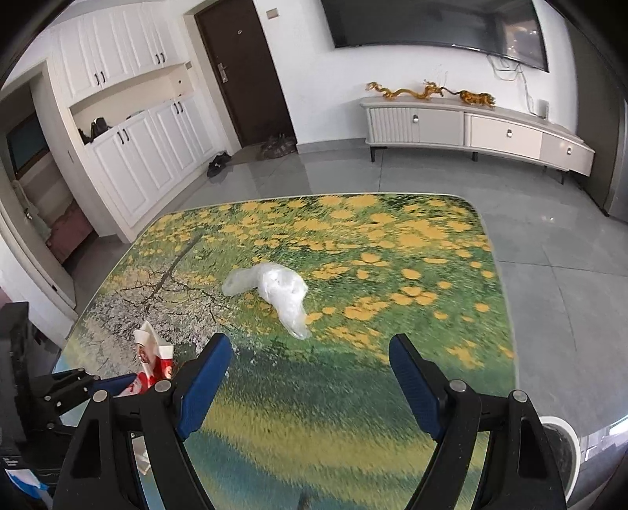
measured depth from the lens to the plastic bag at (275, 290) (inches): 7.4
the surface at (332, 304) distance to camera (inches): 7.9
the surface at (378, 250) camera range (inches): 9.1
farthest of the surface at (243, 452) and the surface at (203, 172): surface at (203, 172)
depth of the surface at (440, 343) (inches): 5.9
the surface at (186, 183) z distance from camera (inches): 81.5
